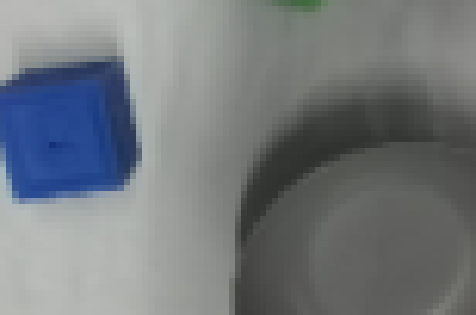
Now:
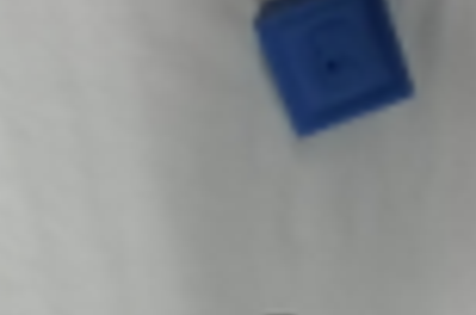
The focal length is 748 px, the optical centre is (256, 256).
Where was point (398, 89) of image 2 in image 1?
[111, 181]
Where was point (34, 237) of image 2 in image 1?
out of view
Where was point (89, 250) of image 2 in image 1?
out of view
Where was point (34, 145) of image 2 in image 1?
out of view
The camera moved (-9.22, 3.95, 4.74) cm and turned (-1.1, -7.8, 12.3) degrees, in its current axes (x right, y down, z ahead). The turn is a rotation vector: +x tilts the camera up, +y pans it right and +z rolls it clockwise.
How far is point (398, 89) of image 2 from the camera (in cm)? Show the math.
In image 1: (111, 181)
Lens distortion: small
With the camera's turn undone = (111, 181) rotated by (1.1, 7.8, -12.3) degrees = (200, 189)
Shift in x = 200 - 398 = -198 px
Pixels from centre = 200 - 256 = -56 px
Depth = (focal length * move right - pixels from centre * move ahead) / shift = (748 * (-9.22) - (-56) * 4.74) / (-198) = (-6896.56 - (-265.44)) / (-198) = -6631.12 / (-198) = 33.5 cm
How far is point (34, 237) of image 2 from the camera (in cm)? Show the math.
In image 1: out of view, so can't triangulate
Depth ≈ 42.1 cm
